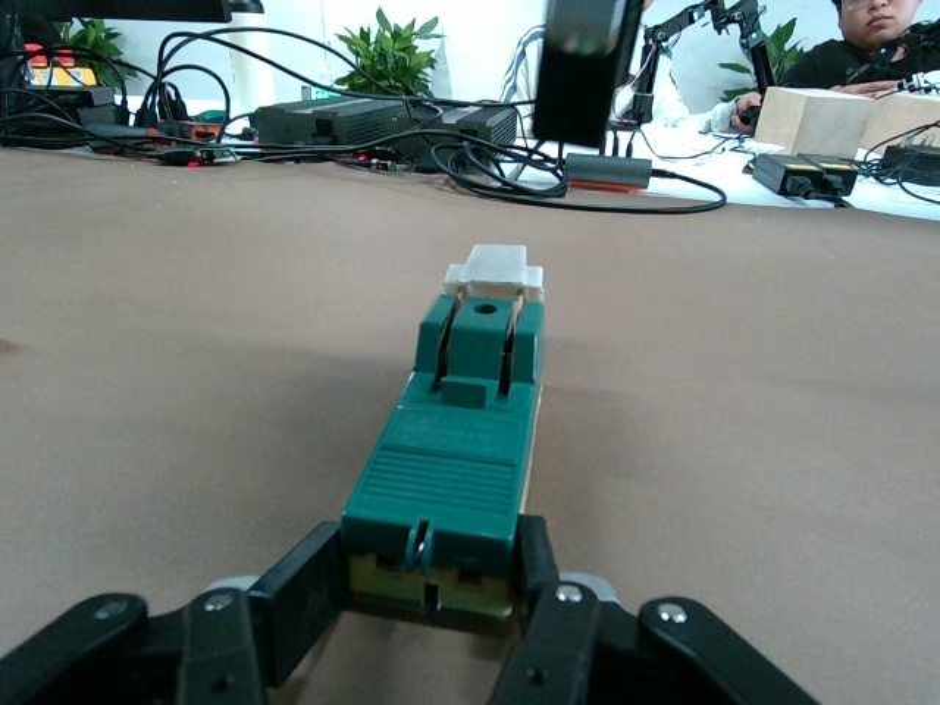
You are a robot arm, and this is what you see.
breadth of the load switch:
4.4 cm.
